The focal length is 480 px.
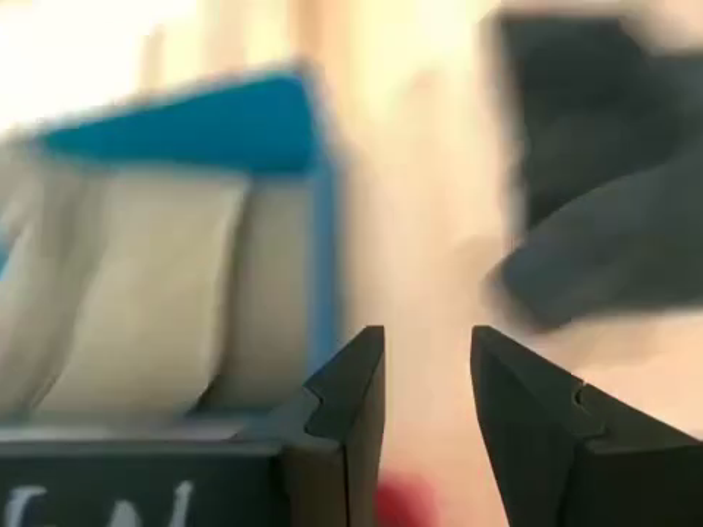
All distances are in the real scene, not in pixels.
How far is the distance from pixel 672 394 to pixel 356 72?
27.9cm

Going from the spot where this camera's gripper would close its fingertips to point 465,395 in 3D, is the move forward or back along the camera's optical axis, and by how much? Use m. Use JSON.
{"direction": "forward", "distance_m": 0.143}

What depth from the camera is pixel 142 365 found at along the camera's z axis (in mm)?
249

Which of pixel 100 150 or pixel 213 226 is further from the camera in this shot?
pixel 100 150

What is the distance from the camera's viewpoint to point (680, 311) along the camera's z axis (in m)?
0.231

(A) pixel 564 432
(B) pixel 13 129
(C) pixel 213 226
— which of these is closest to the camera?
(A) pixel 564 432

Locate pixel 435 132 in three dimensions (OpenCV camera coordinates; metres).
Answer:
(0.055, -0.085, 0.303)

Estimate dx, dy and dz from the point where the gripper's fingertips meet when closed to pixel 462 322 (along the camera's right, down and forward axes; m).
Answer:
(0.044, 0.013, 0.154)

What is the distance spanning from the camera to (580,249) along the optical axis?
20.1 cm

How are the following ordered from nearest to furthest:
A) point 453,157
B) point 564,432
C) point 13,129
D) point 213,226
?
point 564,432
point 213,226
point 453,157
point 13,129

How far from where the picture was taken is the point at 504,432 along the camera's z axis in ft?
0.271

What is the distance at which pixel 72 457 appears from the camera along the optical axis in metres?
0.035

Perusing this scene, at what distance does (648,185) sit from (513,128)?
108mm

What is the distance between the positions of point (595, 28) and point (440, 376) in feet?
0.644

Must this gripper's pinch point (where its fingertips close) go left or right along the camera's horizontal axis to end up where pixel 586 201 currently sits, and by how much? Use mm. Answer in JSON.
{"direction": "right", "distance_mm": 87}

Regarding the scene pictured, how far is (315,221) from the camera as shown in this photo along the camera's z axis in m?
0.256

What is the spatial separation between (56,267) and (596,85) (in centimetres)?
29.7

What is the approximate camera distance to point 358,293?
0.286 metres

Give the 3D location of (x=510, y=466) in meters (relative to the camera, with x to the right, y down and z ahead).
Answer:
(0.028, 0.035, 0.080)

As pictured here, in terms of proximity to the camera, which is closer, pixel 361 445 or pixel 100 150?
pixel 361 445

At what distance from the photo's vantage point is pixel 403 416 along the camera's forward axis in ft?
0.845

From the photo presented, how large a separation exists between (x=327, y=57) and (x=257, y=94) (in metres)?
0.093

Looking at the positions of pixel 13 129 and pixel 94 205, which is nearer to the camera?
pixel 94 205

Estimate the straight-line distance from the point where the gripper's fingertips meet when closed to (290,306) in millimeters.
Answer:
151

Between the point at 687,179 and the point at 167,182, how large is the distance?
25.0 cm

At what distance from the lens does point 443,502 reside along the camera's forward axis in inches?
9.42

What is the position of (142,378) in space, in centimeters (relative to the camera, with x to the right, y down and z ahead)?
(-10.5, 5.8, 24.8)
